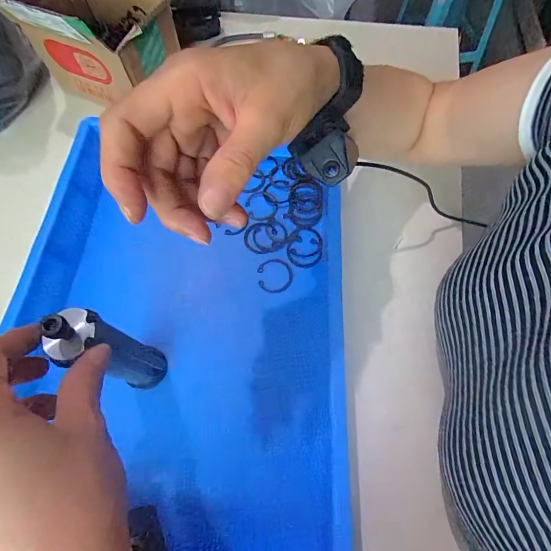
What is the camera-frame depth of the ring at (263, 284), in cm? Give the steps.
Opposite edges: (257, 271), (293, 271)
Real span across the view ~ 3.6 cm
Apparent span = 293 - 257 = 36 px
Focal length ~ 350 px
Distance = focal length * real span / apparent span = 350 * 3.6 / 36 = 35.0 cm
